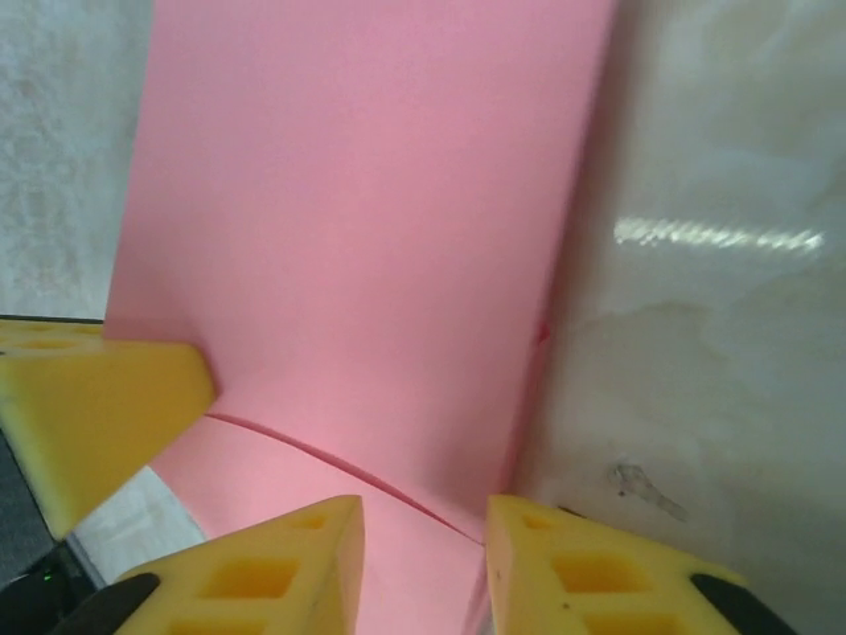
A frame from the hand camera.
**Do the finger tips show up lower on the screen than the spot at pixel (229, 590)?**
no

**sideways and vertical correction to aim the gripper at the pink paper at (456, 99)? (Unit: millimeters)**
5 mm to the right, 68 mm up

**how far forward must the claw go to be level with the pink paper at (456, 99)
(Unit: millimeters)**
26 mm

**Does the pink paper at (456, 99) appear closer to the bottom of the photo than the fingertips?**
no

